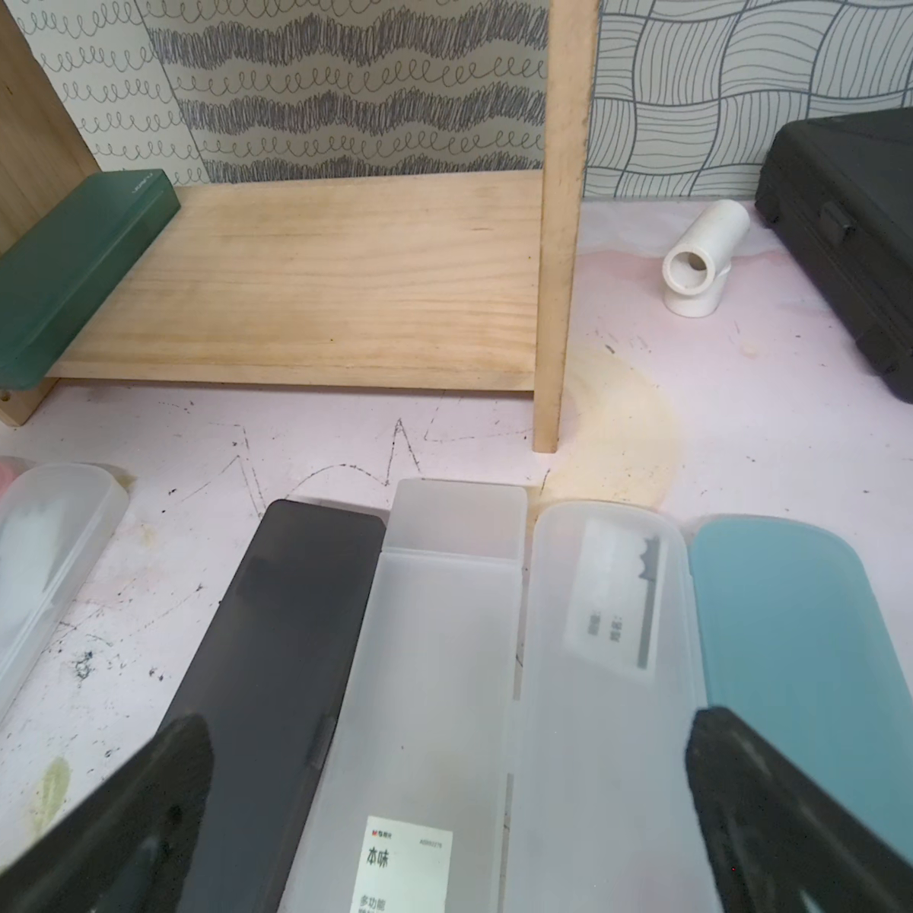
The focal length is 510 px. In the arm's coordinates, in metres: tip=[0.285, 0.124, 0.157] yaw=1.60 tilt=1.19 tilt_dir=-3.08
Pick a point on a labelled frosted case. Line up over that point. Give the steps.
Labelled frosted case: pixel (606, 847)
Spot straight below the gripper: (479, 835)
Offset right in the picture ≈ 0.045 m
Offset up in the picture ≈ -0.003 m
Picture right, in the arm's axes = (cos(yaw), sin(yaw)) = (cos(1.60), sin(1.60)) = (-0.029, 1.000)
Picture up, in the arm's axes = (-sin(yaw), cos(yaw)) = (-1.000, -0.029)
Move = offset right * picture right + offset up * picture up = 0.045 * (-0.029, 1.000) + (-0.003) * (-1.000, -0.029) = (0.002, 0.045) m
Target = tip + move = (0.285, 0.124) + (0.002, 0.045) = (0.287, 0.169) m
Length of the move = sqrt(0.002^2 + 0.045^2) = 0.045 m
Lined up before the move (within 0.02 m)? 0.045 >= 0.02, so no
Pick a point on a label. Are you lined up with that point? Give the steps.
Label: pixel (402, 866)
Spot straight below the gripper: (479, 835)
Offset right in the picture ≈ -0.027 m
Offset up in the picture ≈ -0.009 m
Picture right, in the arm's axes = (cos(yaw), sin(yaw)) = (cos(1.60), sin(1.60)) = (-0.029, 1.000)
Picture up, in the arm's axes = (-sin(yaw), cos(yaw)) = (-1.000, -0.029)
Move = offset right * picture right + offset up * picture up = -0.027 * (-0.029, 1.000) + (-0.009) * (-1.000, -0.029) = (0.010, -0.027) m
Target = tip + move = (0.285, 0.124) + (0.010, -0.027) = (0.295, 0.097) m
Length of the move = sqrt(0.010^2 + (-0.027)^2) = 0.029 m
Lined up (within 0.02 m)? 0.029 >= 0.02, so no
